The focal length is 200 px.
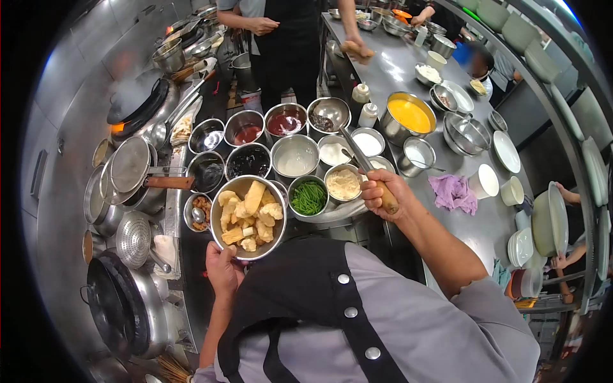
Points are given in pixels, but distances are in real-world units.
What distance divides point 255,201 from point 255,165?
0.258 metres

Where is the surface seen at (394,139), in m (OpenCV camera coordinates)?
(0.248, -0.172, 0.655)

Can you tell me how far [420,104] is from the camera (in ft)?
2.046

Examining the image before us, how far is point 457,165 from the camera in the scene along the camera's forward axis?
2.252ft

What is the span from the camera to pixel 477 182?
0.610m

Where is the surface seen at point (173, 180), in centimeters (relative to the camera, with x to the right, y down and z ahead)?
(-40.7, -2.1, 41.5)

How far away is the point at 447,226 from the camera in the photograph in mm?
590

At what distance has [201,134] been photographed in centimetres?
62.1

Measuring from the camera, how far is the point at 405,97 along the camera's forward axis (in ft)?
2.077

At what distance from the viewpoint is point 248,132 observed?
2.274 feet

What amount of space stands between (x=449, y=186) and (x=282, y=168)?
58.1 centimetres

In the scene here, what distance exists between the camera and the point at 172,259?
45.6 cm

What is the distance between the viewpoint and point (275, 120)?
0.664 m

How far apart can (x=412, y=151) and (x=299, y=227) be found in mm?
776

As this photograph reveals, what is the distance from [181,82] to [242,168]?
93.3 cm

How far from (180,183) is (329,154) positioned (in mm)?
483

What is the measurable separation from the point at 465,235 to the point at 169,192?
113.2cm

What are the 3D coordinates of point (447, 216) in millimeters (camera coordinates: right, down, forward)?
(432, 98, 592)
